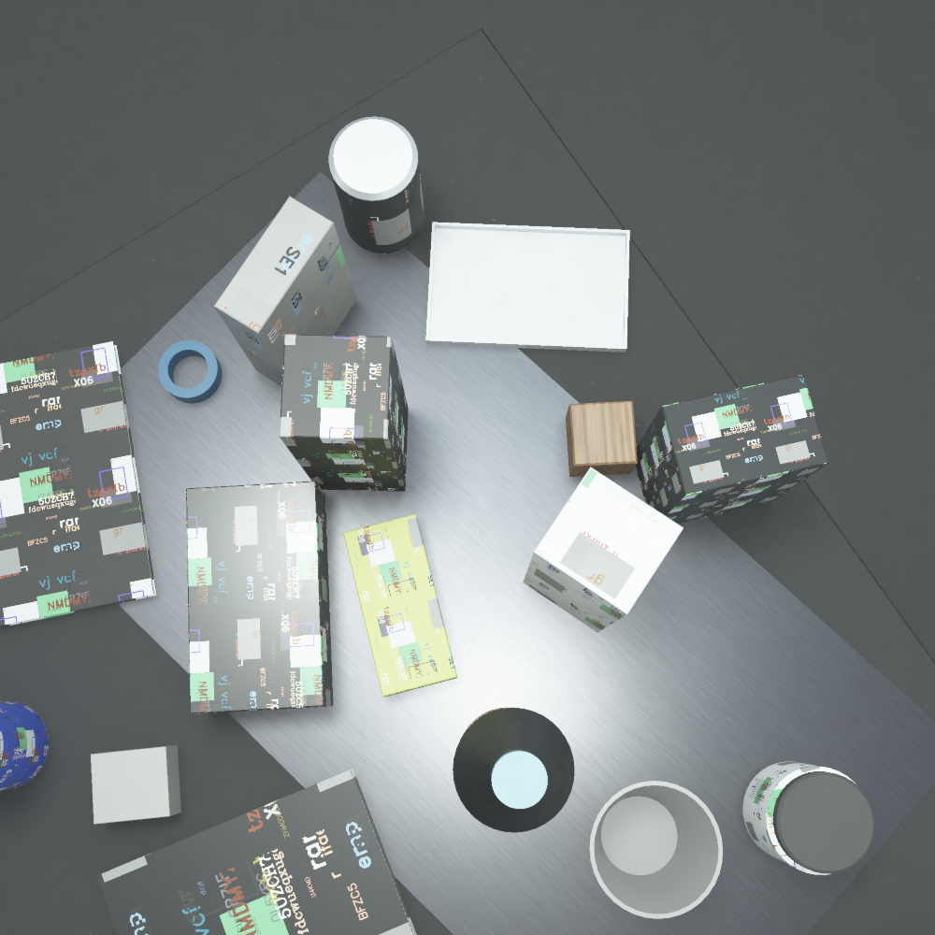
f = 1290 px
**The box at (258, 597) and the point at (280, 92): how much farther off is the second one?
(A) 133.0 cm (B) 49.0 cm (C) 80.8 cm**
C

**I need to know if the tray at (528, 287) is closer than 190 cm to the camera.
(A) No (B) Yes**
B

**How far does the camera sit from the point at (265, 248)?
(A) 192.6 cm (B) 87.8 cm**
B

